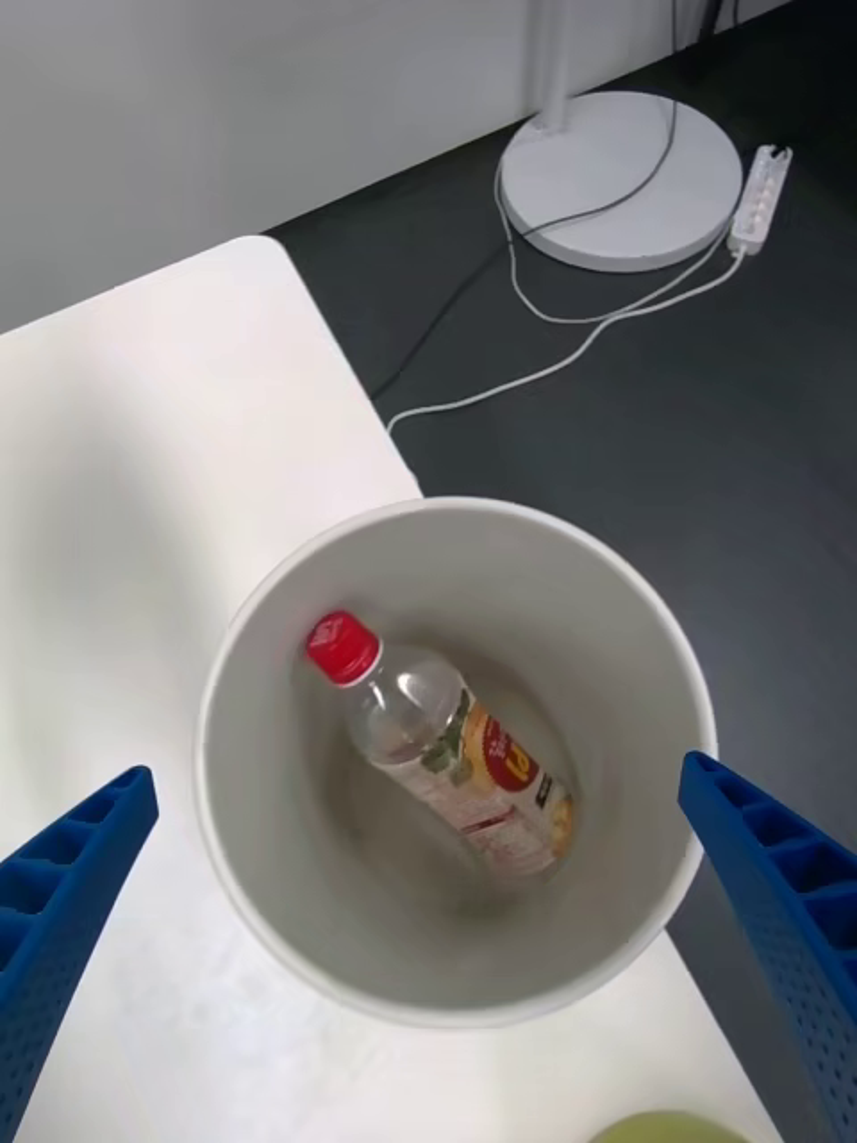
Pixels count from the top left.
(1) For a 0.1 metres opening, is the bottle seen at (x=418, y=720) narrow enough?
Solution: yes
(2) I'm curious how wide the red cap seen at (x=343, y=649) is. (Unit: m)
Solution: 0.035 metres
